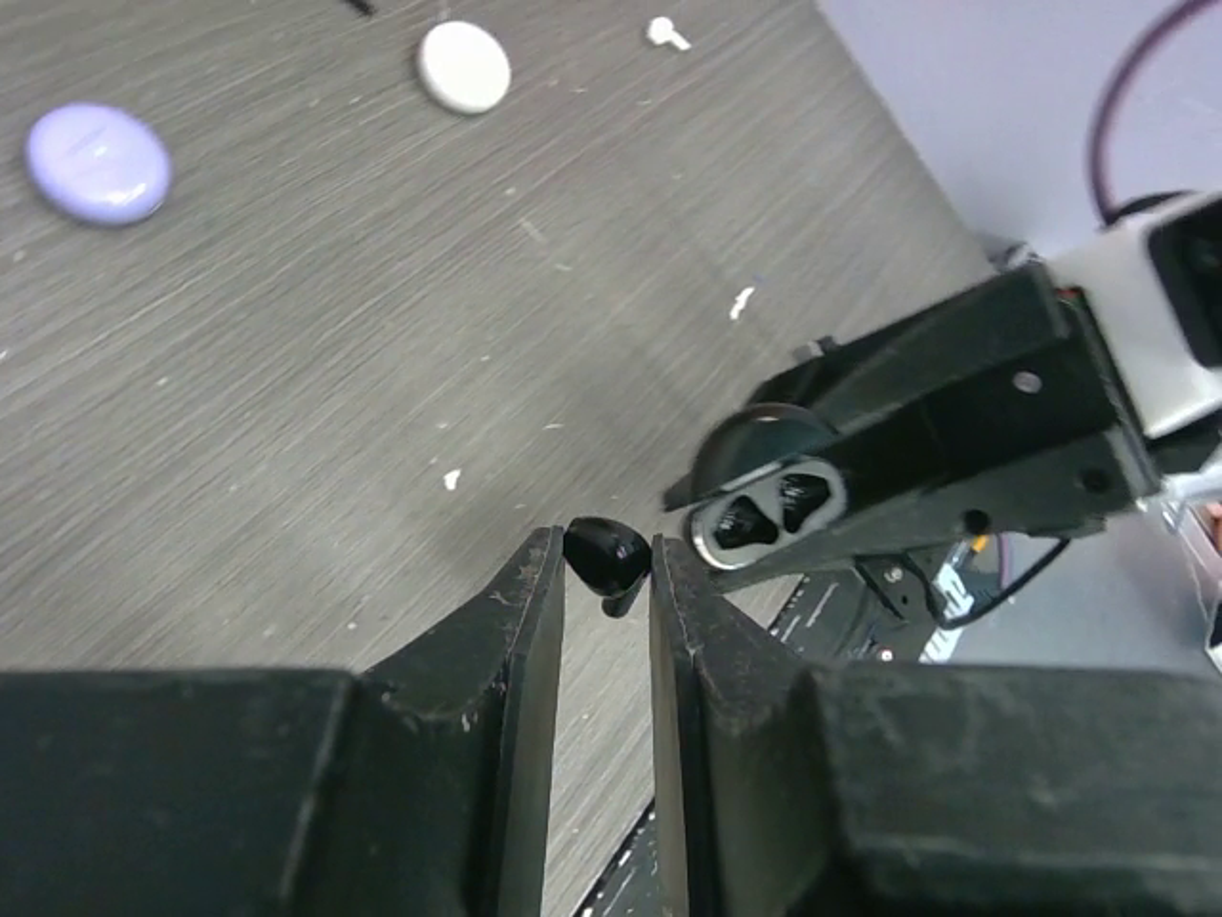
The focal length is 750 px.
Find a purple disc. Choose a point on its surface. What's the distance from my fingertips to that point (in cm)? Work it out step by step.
Where the fingertips would meet: pixel (599, 547), depth ≈ 14.9 cm
Purple disc: pixel (100, 163), depth ≈ 29.8 cm
Ahead = object depth - fingertip depth = 29.8 - 14.9 = 14.9 cm
Right of the fingertips ≈ -20.4 cm
Down from the fingertips ≈ -13.7 cm
Distance = sqrt(ahead^2 + right^2 + down^2) = sqrt(14.9^2 + (-20.4)^2 + (-13.7)^2) = 28.7 cm
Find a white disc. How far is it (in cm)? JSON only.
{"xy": [464, 62], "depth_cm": 40.3}
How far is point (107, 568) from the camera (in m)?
0.288
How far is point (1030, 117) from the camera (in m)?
0.605
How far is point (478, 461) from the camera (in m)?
0.376
